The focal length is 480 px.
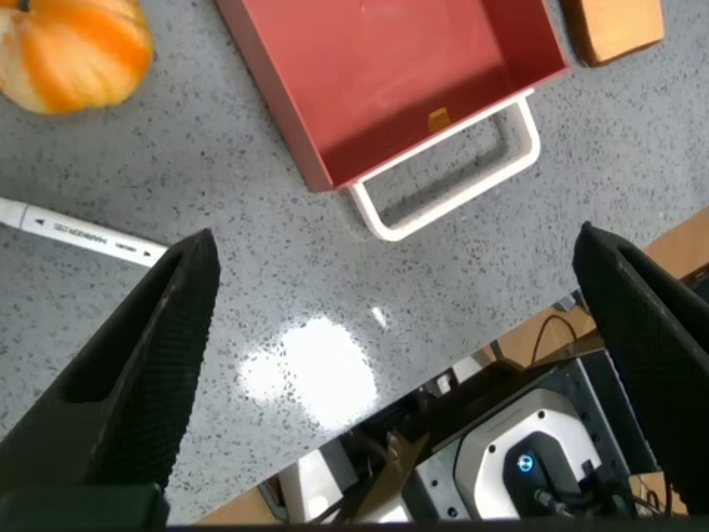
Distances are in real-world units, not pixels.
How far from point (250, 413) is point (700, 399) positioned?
0.993ft

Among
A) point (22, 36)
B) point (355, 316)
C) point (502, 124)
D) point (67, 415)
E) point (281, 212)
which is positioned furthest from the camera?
point (502, 124)

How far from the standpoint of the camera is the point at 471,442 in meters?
0.442

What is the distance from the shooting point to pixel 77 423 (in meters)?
0.069

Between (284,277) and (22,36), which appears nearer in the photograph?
(22,36)

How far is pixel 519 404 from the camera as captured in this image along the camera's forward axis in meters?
0.459

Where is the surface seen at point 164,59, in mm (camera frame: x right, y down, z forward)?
(-123, -133, 307)

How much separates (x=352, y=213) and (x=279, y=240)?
0.057 metres

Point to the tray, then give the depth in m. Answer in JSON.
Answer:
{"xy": [398, 74], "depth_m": 0.355}

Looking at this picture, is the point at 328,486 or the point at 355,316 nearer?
the point at 355,316

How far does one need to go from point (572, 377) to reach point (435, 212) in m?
0.267

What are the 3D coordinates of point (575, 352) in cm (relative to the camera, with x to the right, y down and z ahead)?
(22.8, 8.9, 48.8)

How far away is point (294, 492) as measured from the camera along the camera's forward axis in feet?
3.053

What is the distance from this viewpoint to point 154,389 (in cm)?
8.3

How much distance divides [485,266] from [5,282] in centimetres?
33.3

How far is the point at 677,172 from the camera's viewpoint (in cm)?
44.6

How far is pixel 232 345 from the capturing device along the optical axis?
331mm

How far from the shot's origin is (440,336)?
38.0cm
